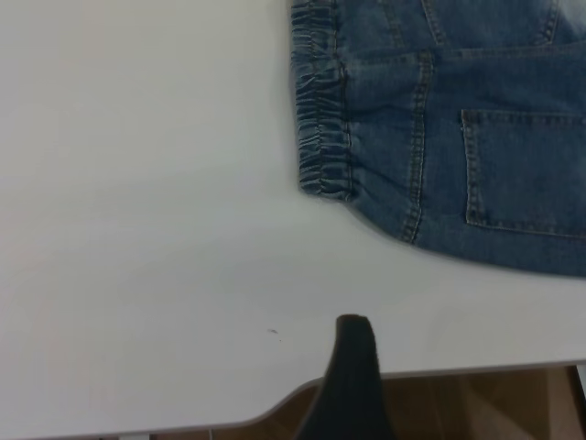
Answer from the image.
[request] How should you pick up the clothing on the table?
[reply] Pinch a fold of the fabric firmly and lift it slowly so that it doesn't slip or bunch up.
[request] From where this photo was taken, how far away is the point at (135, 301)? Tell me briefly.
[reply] Close to 0.358 meters.
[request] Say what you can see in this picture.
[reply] A blue denim garment with an elastic gathered edge and a stitched pocket lies on a white tabletop, with a dark gripper part at the bottom of the view.
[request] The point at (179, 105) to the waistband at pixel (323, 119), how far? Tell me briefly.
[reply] Best guess: 0.111 meters.
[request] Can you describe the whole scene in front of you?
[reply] You are looking down at a mostly bare white table, with a piece of blue denim clothing lying at the upper right and running out of view. A dark, blurry part of the gripper reaches in from the bottom. Beyond the near edge of the table, a brown surface shows below.
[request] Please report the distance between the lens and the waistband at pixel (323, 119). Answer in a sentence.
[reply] The camera is 0.405 meters from the waistband at pixel (323, 119).
